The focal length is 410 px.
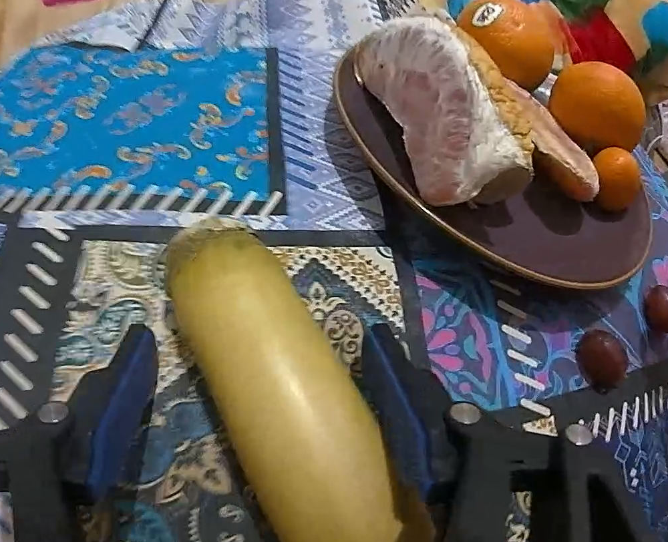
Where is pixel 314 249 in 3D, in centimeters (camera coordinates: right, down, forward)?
(-0.7, -0.8, 15.3)

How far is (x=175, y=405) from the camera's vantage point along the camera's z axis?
0.113 metres

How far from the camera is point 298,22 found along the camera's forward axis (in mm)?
328

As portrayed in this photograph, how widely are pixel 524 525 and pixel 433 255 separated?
0.110 metres

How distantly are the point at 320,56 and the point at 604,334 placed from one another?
0.688ft

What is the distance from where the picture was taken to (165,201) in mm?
149

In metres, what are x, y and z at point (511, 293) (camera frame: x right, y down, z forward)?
(0.074, 0.010, 0.159)

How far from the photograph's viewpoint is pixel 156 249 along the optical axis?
139 mm

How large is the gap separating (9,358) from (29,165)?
94 mm

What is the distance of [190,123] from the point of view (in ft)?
0.570

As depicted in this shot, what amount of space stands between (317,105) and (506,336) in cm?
14.1

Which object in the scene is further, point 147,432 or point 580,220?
point 580,220

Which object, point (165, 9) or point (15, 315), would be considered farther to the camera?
point (165, 9)

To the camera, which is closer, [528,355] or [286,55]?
[528,355]

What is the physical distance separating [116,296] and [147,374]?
0.143ft

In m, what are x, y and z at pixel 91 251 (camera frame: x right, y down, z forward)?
(-0.088, -0.006, 0.132)

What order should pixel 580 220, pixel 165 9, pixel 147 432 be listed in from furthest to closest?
pixel 165 9, pixel 580 220, pixel 147 432

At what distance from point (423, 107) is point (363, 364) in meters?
0.099

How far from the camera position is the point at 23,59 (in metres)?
0.233

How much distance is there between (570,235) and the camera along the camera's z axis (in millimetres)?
176

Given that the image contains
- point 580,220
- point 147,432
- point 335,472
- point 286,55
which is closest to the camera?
point 335,472

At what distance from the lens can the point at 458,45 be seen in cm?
13.5

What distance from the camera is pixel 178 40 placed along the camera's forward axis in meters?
0.316
